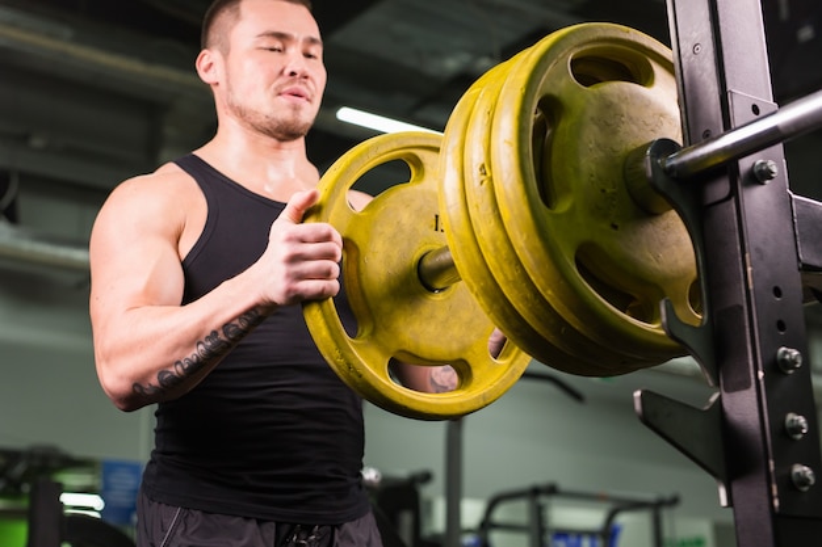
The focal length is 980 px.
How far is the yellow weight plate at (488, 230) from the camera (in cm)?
118.8
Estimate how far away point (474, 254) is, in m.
1.21
